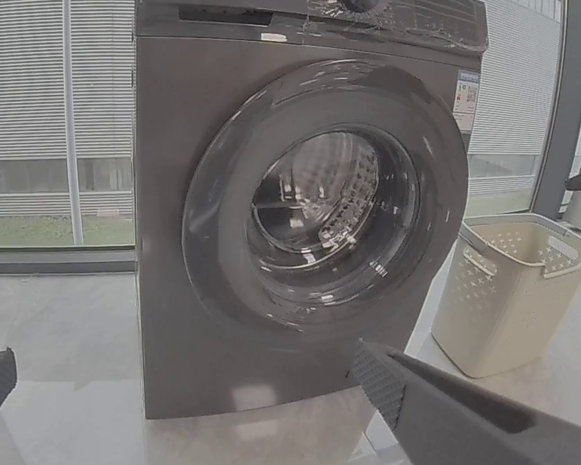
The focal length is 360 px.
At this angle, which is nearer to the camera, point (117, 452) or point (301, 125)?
point (301, 125)

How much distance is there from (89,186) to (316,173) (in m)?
0.782

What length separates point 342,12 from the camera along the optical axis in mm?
432

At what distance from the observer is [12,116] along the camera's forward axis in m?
0.801

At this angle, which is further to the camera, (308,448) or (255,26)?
(308,448)

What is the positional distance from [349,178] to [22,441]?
0.784 m

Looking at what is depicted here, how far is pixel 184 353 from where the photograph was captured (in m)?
0.592

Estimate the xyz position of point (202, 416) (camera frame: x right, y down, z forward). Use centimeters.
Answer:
(-16.0, 38.7, 70.5)

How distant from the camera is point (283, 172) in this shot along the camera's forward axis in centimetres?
55.9

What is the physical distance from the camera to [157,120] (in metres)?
0.404

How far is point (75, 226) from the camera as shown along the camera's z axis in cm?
104.0

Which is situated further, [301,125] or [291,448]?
[291,448]

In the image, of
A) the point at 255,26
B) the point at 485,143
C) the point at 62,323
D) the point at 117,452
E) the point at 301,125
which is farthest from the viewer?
the point at 485,143

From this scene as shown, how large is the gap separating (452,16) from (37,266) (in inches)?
49.31

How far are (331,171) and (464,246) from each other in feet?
1.647

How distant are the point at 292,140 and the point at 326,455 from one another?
60.4 cm

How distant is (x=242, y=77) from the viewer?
424mm

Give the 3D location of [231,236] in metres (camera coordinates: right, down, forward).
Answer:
(-0.079, 0.006, 0.487)

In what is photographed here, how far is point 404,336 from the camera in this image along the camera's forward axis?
82.7 cm

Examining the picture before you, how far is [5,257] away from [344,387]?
3.512ft

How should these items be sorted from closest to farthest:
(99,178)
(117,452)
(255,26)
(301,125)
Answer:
(255,26), (301,125), (117,452), (99,178)

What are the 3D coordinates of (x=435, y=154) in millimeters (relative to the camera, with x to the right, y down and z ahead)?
(257, -126, 627)

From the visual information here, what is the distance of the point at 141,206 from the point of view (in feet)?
1.465
